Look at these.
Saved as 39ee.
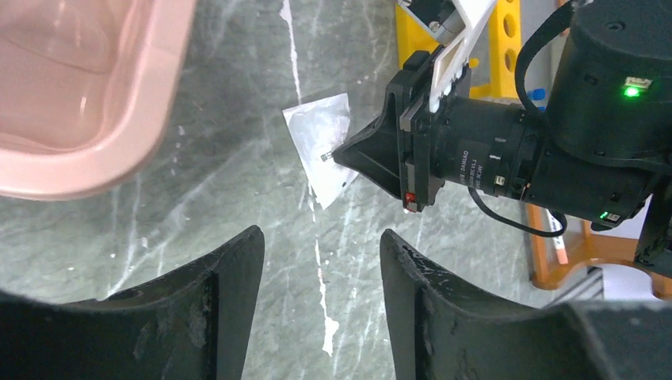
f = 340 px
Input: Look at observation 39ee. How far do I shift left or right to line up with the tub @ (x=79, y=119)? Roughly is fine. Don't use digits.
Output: Fifteen centimetres to the left.
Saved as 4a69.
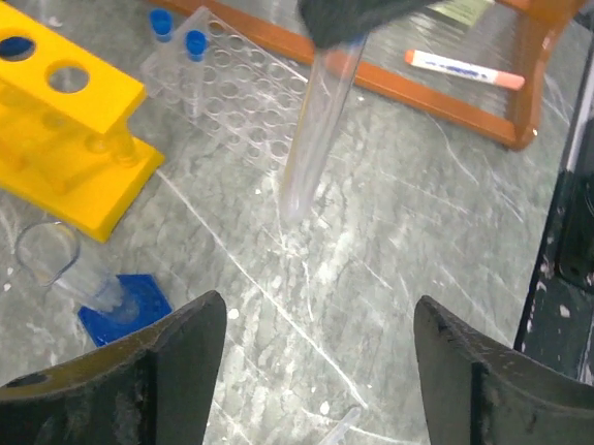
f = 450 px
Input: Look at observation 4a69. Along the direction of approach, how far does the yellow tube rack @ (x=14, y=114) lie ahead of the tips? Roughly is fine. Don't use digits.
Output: Eighteen centimetres.
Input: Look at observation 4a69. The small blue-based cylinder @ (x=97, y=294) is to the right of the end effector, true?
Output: No.
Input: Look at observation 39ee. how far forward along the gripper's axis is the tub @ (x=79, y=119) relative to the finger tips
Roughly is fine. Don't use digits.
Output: Nine centimetres.
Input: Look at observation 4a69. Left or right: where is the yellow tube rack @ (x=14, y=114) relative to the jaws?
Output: Left.
